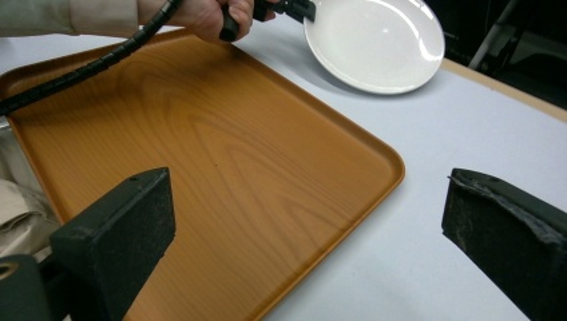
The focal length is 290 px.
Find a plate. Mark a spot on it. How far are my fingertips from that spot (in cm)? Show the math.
Where the fingertips would meet: at (306, 177), depth ≈ 11.2 cm
Plate: at (377, 40), depth ≈ 41.2 cm
Forward = object depth - fingertip depth = 41.2 - 11.2 = 30.0 cm
Right of the fingertips ≈ 12.6 cm
Down from the fingertips ≈ -17.6 cm
Straight-line distance = sqrt(forward^2 + right^2 + down^2) = sqrt(30.0^2 + 12.6^2 + (-17.6)^2) = 37.0 cm
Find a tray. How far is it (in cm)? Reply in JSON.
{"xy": [221, 166], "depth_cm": 26.8}
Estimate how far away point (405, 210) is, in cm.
25.7
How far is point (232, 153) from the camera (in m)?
0.280
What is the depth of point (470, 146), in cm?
32.6
